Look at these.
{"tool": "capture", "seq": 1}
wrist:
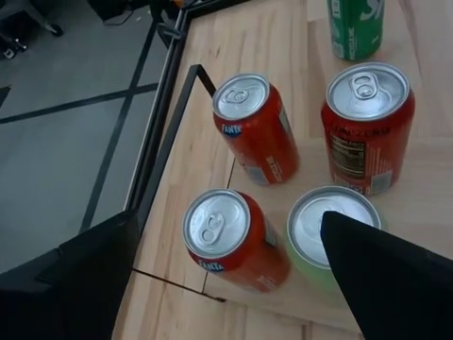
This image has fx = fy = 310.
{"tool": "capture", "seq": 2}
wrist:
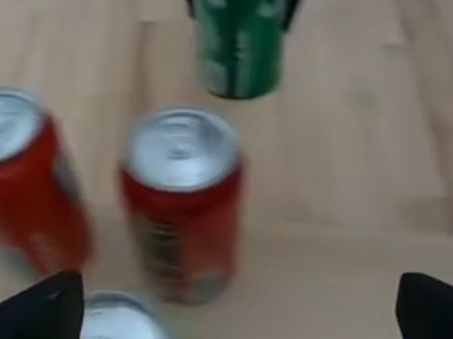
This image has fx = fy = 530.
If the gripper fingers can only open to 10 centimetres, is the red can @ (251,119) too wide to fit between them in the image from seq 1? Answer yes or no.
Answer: no
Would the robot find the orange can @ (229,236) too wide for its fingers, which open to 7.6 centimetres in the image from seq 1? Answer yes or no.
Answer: no
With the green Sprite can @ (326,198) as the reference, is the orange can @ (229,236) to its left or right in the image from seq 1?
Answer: left
